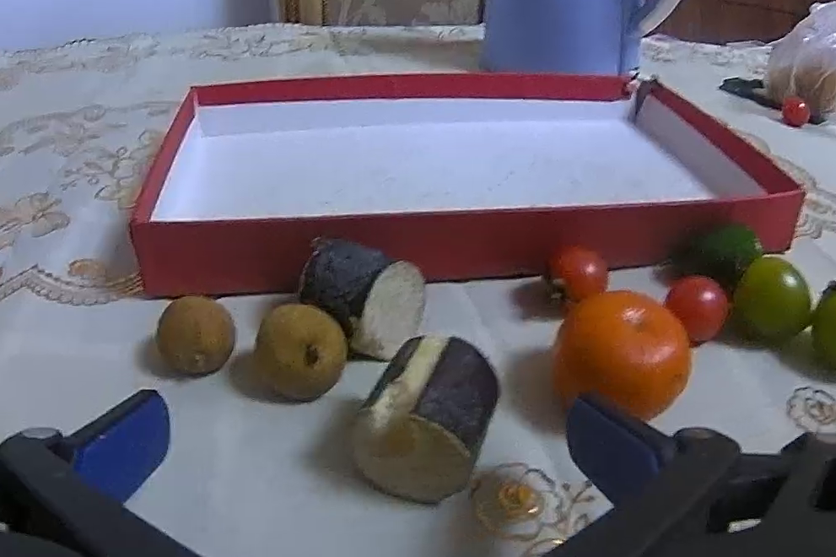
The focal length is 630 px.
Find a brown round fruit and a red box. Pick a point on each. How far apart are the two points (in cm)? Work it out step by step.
Brown round fruit: at (195, 332), depth: about 19.5 cm
Red box: at (466, 175), depth: about 34.1 cm
Difference in the image plane: about 12.7 cm
Depth difference = 34.1 - 19.5 = 14.6 cm
Straight-line distance = sqrt(difference in the image plane^2 + depth difference^2) = sqrt(12.7^2 + 14.6^2) = 19.4 cm
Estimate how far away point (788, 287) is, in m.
0.203
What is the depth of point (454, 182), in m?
0.335
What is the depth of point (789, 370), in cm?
19.7
